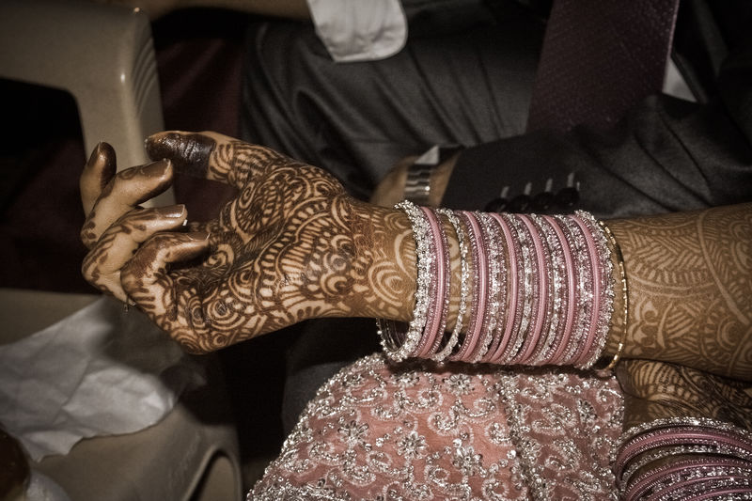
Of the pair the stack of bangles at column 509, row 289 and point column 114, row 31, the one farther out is point column 114, row 31.
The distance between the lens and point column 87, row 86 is 52.3 cm.
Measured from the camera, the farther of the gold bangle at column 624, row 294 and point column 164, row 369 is point column 164, row 369.
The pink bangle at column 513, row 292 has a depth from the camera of 40.6 cm.
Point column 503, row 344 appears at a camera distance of 41.4 cm.
